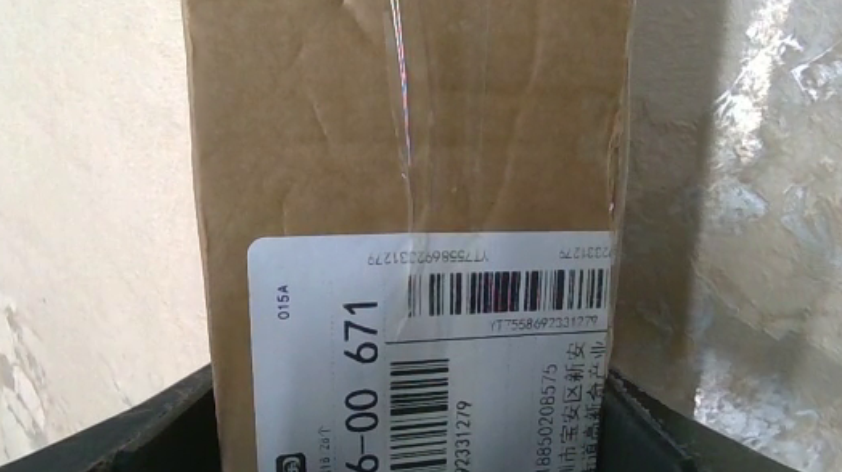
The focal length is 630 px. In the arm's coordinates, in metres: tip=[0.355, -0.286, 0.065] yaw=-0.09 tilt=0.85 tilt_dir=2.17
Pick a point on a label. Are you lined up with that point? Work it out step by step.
Label: pixel (431, 363)
Going straight down, the gripper lands at: (518, 321)
Error right in the picture: about 0.027 m (measured parallel to the ground, though from here the point appears left of the landing spot)
Error up in the picture: about 0.017 m (measured parallel to the ground, though from here the point appears below the landing spot)
Picture right, in the arm's axes = (cos(yaw), sin(yaw)) = (cos(-0.09), sin(-0.09)) = (0.996, -0.090)
Picture up, in the arm's axes = (-sin(yaw), cos(yaw)) = (0.090, 0.996)
Move = error right * picture right + error up * picture up = 0.027 * (0.996, -0.090) + 0.017 * (0.090, 0.996) = (0.028, 0.015) m
Target = tip + move = (0.355, -0.286) + (0.028, 0.015) = (0.383, -0.271) m
Distance to move = sqrt(0.028^2 + 0.015^2) = 0.032 m
Lined up (within 0.02 m)? 0.032 >= 0.02, so no
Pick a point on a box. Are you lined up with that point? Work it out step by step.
Box: pixel (405, 45)
Going straight down, the gripper lands at: (518, 321)
Error right in the picture: about 0.024 m (measured parallel to the ground, though from here the point appears left of the landing spot)
Error up in the picture: about 0.069 m
Picture right, in the arm's axes = (cos(yaw), sin(yaw)) = (cos(-0.09), sin(-0.09)) = (0.996, -0.090)
Picture up, in the arm's axes = (-sin(yaw), cos(yaw)) = (0.090, 0.996)
Move = error right * picture right + error up * picture up = 0.024 * (0.996, -0.090) + 0.069 * (0.090, 0.996) = (0.030, 0.067) m
Target = tip + move = (0.355, -0.286) + (0.030, 0.067) = (0.385, -0.219) m
Distance to move = sqrt(0.030^2 + 0.067^2) = 0.073 m
Lined up (within 0.02 m)? 0.073 >= 0.02, so no
